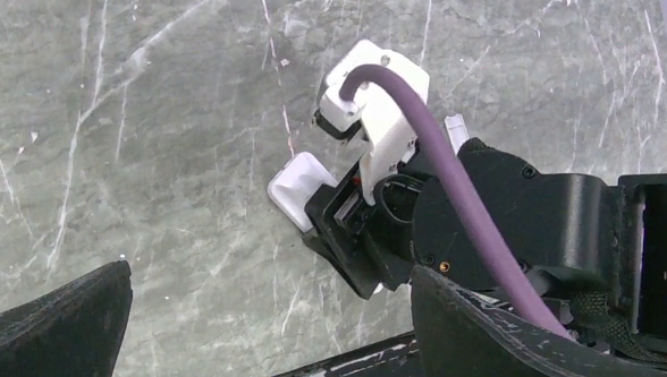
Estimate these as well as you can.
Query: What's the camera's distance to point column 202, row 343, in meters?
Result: 0.357
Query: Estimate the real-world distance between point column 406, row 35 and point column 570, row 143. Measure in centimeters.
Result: 24.5
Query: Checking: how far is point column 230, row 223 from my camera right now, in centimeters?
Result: 38.0
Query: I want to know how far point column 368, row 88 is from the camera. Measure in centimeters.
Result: 24.6
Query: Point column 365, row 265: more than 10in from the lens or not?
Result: yep
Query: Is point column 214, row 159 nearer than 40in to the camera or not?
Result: yep
